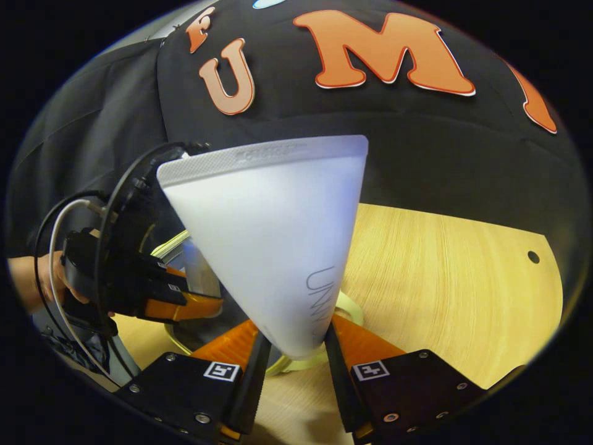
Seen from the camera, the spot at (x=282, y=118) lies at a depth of 18.6 in.
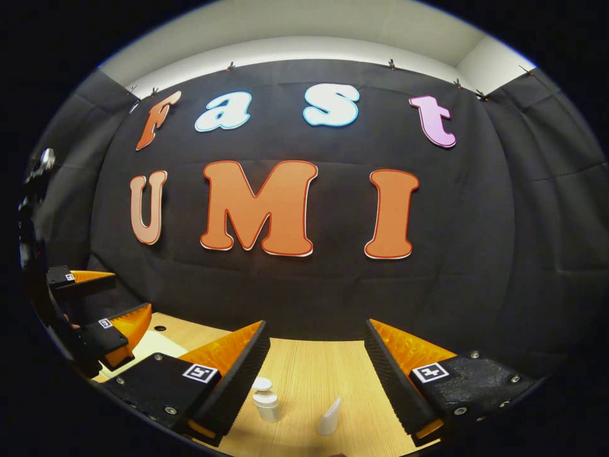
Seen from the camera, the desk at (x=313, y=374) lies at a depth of 16.8 in.
